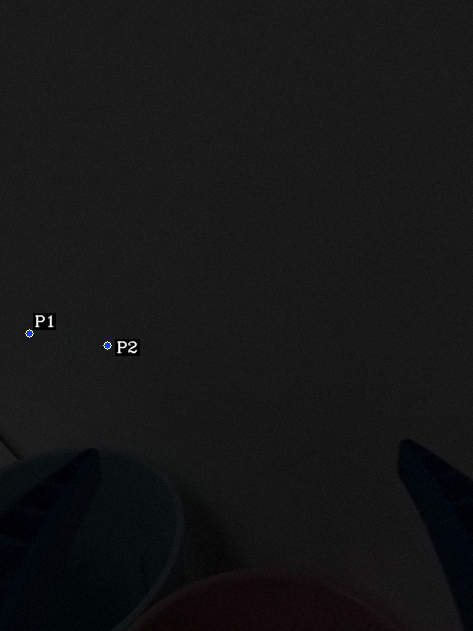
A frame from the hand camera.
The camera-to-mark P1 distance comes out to 497 mm.
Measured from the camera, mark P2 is 369 mm away.
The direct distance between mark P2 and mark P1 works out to 175 mm.
